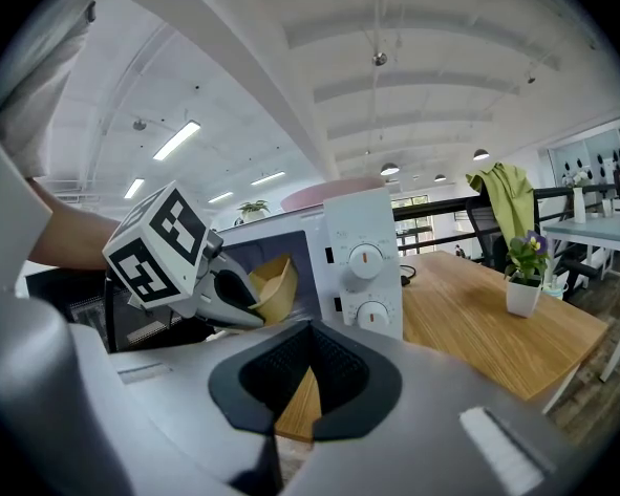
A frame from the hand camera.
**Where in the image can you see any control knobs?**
(364,258)

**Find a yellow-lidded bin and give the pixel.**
I can't answer that: there isn't a yellow-lidded bin in the photo.

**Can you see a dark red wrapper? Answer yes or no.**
No.

